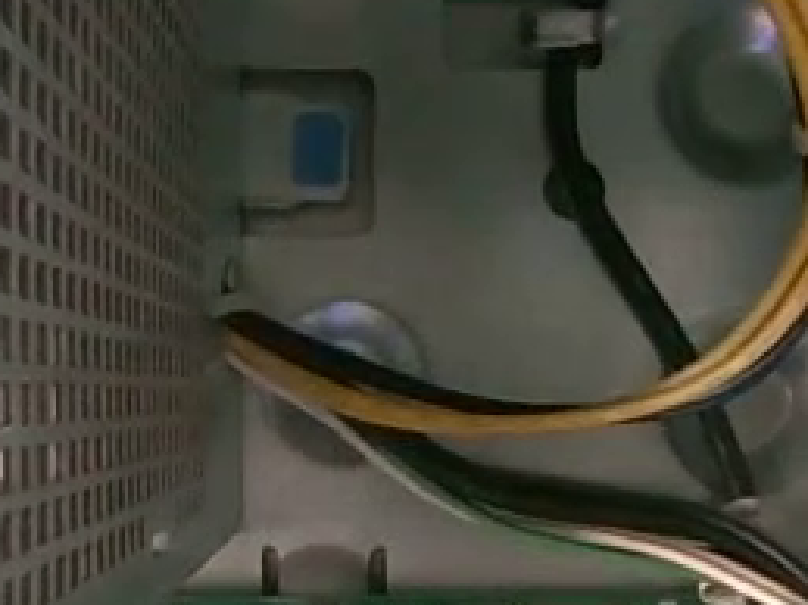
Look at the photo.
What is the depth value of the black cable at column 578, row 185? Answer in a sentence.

By my estimate, the black cable at column 578, row 185 is 200 millimetres from the camera.

